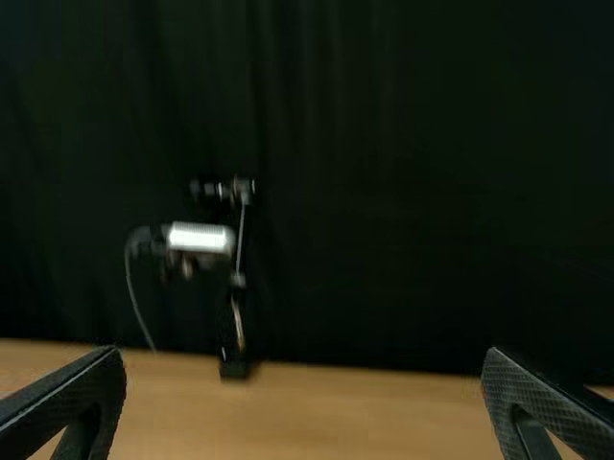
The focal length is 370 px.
Distance, the spot at pixel (x=222, y=25) to the spot at pixel (x=352, y=388)?
A. 23.2 inches
B. 33.0 inches
A
is the camera less than 48 inches away from the spot at pixel (x=371, y=47)
A. Yes
B. No
A
how far is it the spot at pixel (x=590, y=132) to the spot at pixel (x=331, y=379)
A. 9.5 inches
B. 20.6 inches
C. 45.0 inches
B
Which object, the spot at pixel (x=570, y=333) or the spot at pixel (x=590, y=132), has more distance to the camera?
A. the spot at pixel (x=590, y=132)
B. the spot at pixel (x=570, y=333)
B
Check whether the distance from the camera to the spot at pixel (x=426, y=187) is below 33 inches.
A. No
B. Yes
B
In this photo, does the spot at pixel (x=331, y=379) lie less than 50 inches from the point the shot was taken from?
A. Yes
B. No
A
What distance separates the spot at pixel (x=352, y=388) from the camera?
A. 15.7 inches
B. 31.9 inches
C. 22.4 inches
C
Quick check: how far is the spot at pixel (x=570, y=333) from the spot at pixel (x=371, y=47)?
A. 22.6 inches
B. 35.9 inches
A
